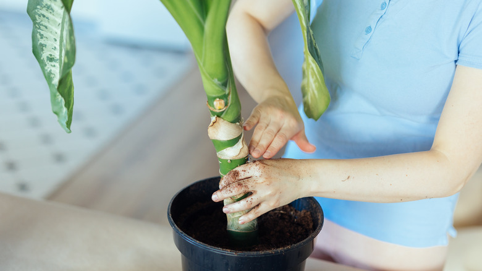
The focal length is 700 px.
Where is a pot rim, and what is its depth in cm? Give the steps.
Location: (241, 252)
Endpoints: (171, 226), (311, 240)
Span in pixels = sqrt((311 - 171)^2 + (240 - 226)^2) = 141 px
True span ≈ 20.0 cm
Distance from the camera = focal length * true span / span in pixels = 700 * 20.0 / 141 = 99.3 cm
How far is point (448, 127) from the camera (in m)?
1.08
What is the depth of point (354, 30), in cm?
123.2
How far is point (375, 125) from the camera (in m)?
1.30
